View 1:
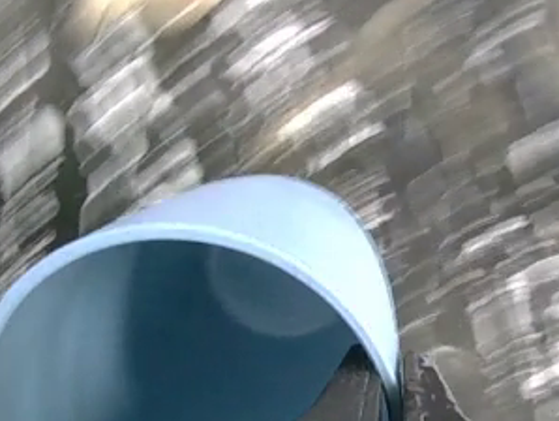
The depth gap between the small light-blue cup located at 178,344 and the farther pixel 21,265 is 20.5 centimeters.
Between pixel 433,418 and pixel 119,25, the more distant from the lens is pixel 119,25.
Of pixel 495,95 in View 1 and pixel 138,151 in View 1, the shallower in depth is pixel 138,151 in View 1.
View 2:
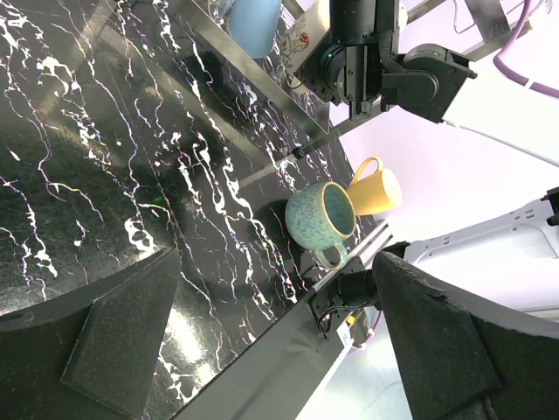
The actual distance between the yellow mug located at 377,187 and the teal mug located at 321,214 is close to 21.4 centimeters.
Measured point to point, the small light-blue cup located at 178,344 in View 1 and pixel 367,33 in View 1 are 39.6 centimeters apart.
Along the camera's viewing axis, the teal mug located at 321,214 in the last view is 50.6 centimeters out.
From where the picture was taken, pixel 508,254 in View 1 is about 52.9 centimeters away.
